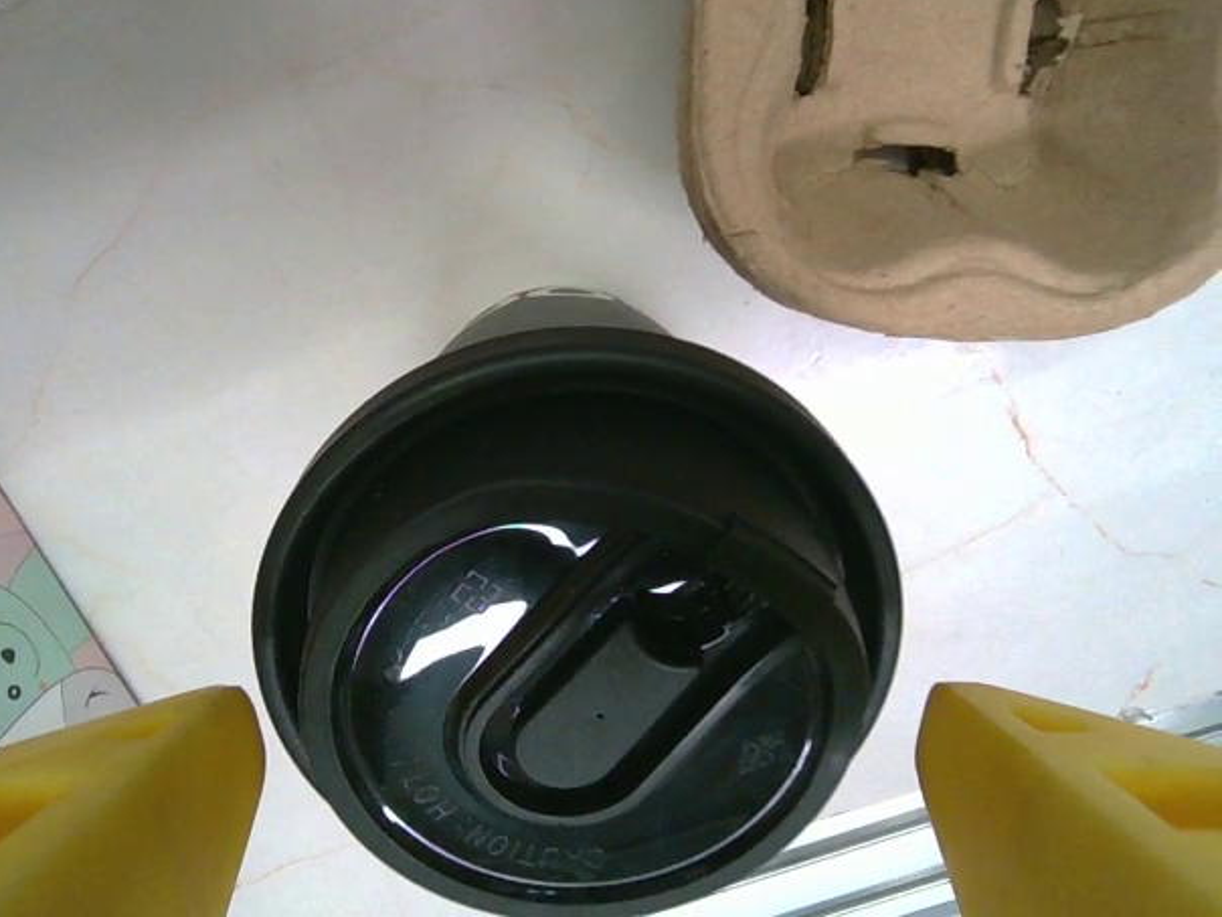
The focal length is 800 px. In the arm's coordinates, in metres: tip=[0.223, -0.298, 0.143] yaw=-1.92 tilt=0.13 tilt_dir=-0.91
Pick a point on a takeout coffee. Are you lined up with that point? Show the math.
Takeout coffee: at (575, 644)
Spot straight below the gripper: (587, 713)
Gap right in the picture ≈ -0.001 m
Gap up in the picture ≈ 0.009 m
Picture right, in the arm's axes = (cos(yaw), sin(yaw)) = (cos(-1.92), sin(-1.92)) = (-0.342, -0.940)
Picture up, in the arm's axes = (-sin(yaw), cos(yaw)) = (0.940, -0.342)
Move = gap right × picture right + gap up × picture up = -0.001 × (-0.342, -0.940) + 0.009 × (0.940, -0.342) = (0.009, -0.002) m
Target = tip + move = (0.223, -0.298) + (0.009, -0.002) = (0.232, -0.300) m
Distance to move = √(0.009² + (-0.002)²) = 0.009 m
Lined up (within 0.02 m)? 0.009 < 0.02, so yes
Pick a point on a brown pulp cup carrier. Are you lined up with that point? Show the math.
Brown pulp cup carrier: at (957, 146)
Spot straight below the gripper: (587, 713)
Gap right in the picture ≈ 0.090 m
Gap up in the picture ≈ 0.064 m
Picture right, in the arm's axes = (cos(yaw), sin(yaw)) = (cos(-1.92), sin(-1.92)) = (-0.342, -0.940)
Picture up, in the arm's axes = (-sin(yaw), cos(yaw)) = (0.940, -0.342)
Move = gap right × picture right + gap up × picture up = 0.090 × (-0.342, -0.940) + 0.064 × (0.940, -0.342) = (0.029, -0.106) m
Target = tip + move = (0.223, -0.298) + (0.029, -0.106) = (0.252, -0.404) m
Distance to move = √(0.029² + (-0.106)²) = 0.110 m
Lined up (within 0.02 m)? 0.110 ≥ 0.02, so no
